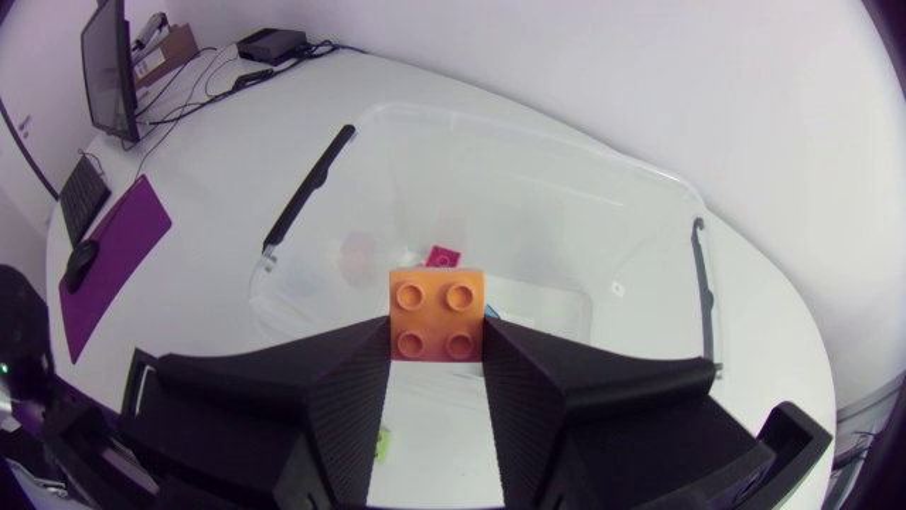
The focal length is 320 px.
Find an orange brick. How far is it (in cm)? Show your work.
Position in the image: (435, 295)
Edge pixels: (390, 315), (483, 315)
Size in pixels = 483 − 390 = 93 px
Real size ≈ 3.0 cm
Distance = focal length × real size / size in pixels = 320 × 3.0 / 93 = 10.3 cm
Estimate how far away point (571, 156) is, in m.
0.222
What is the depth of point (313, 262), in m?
0.200
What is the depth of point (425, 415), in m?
0.270
